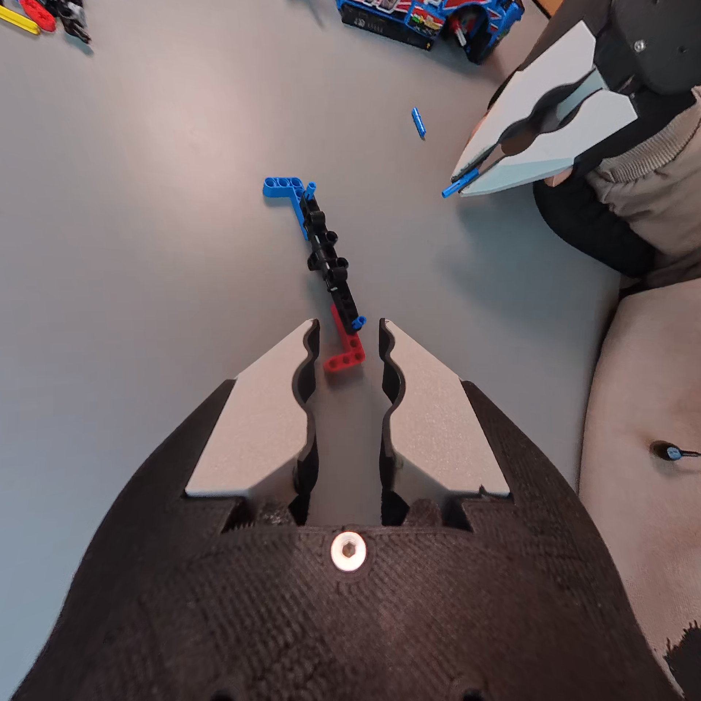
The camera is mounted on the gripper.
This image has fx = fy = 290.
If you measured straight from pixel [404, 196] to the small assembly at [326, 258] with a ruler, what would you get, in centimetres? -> 10.6 cm
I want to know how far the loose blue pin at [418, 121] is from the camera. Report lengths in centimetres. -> 24.6 cm
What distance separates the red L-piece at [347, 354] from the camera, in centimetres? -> 16.2 cm
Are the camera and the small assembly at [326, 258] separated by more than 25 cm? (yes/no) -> no
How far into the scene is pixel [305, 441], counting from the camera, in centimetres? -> 7.4 cm
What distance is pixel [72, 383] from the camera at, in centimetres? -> 11.9 cm
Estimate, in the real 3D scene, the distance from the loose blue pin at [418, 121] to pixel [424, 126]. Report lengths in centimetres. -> 0.7 cm
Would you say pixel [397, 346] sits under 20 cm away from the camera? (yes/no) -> yes
